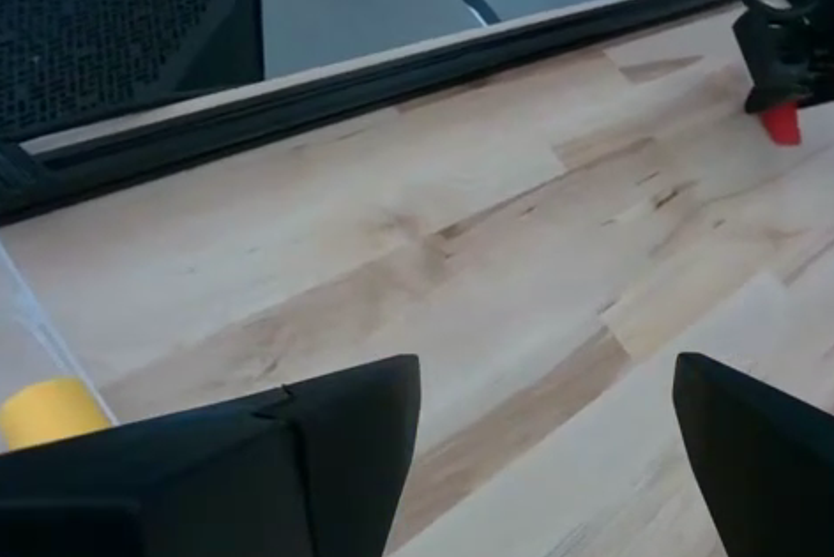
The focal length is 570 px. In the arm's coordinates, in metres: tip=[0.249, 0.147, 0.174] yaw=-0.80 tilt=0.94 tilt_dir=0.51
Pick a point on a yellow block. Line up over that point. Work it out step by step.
Yellow block: pixel (52, 411)
Where the gripper would land: (386, 527)
Offset right in the image ~ -0.135 m
Offset up in the image ~ 0.031 m
Image right, in the arm's axes = (cos(yaw), sin(yaw)) = (cos(-0.80), sin(-0.80)) = (0.697, -0.717)
Image up, in the arm's axes = (-sin(yaw), cos(yaw)) = (0.717, 0.697)
Move = offset right * image right + offset up * image up = -0.135 * (0.697, -0.717) + 0.031 * (0.717, 0.697) = (-0.072, 0.118) m
Target = tip + move = (0.249, 0.147) + (-0.072, 0.118) = (0.177, 0.265) m
Distance to move = sqrt((-0.072)**2 + 0.118**2) = 0.138 m
Lined up already (within 0.02 m)? 0.138 >= 0.02, so no
